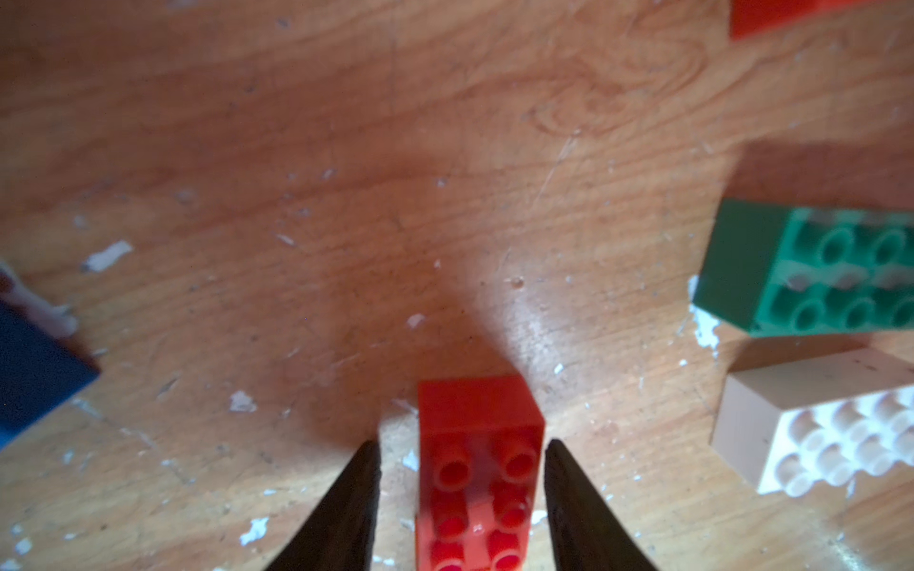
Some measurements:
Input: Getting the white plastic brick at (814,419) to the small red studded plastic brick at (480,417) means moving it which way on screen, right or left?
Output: left
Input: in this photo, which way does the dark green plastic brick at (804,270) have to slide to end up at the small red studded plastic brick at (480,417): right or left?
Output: left
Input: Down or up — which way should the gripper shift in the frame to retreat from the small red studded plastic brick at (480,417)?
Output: down
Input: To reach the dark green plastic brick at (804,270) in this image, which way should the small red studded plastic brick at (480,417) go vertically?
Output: up
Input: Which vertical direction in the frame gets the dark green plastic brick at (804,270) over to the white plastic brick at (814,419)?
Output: down
